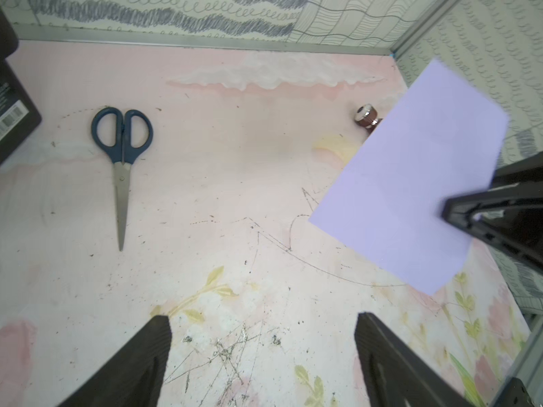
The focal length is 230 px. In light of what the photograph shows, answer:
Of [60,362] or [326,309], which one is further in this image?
[326,309]

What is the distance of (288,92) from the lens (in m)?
0.43

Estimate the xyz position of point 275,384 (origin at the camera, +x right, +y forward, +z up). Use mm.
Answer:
(4, 287, -209)

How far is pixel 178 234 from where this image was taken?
285 millimetres

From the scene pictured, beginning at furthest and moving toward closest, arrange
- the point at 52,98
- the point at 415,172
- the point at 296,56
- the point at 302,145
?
the point at 296,56 > the point at 302,145 > the point at 52,98 > the point at 415,172

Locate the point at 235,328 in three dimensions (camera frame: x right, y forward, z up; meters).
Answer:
(-0.045, 0.285, -0.145)

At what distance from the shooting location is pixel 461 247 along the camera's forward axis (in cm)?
17.4

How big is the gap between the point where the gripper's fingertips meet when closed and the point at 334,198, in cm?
10.0

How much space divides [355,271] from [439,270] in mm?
211

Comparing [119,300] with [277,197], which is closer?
[119,300]

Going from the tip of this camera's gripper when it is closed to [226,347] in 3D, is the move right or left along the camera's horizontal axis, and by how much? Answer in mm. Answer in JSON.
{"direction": "left", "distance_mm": 51}

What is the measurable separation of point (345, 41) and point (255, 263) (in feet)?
1.83

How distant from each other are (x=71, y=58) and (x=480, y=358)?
2.656ft

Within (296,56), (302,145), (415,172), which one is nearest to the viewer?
(415,172)

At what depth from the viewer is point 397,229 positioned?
0.557ft

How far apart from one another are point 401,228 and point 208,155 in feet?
0.85

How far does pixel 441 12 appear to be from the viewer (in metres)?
0.58

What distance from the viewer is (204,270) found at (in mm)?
288

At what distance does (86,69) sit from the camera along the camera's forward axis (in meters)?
0.29

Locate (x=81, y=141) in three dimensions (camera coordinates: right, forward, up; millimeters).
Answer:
(-230, 266, 70)

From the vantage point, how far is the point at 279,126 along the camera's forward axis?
40.0 centimetres

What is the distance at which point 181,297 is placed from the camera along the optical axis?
26.9 cm

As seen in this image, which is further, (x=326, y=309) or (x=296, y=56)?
(x=296, y=56)

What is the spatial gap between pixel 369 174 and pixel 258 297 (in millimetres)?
219

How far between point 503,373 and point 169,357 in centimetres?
61.5

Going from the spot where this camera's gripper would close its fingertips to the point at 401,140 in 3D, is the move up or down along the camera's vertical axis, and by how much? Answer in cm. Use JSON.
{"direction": "up", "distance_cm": 8.7}

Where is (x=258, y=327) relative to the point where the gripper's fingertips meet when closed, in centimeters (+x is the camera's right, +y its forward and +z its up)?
(-1.3, 20.0, -10.0)
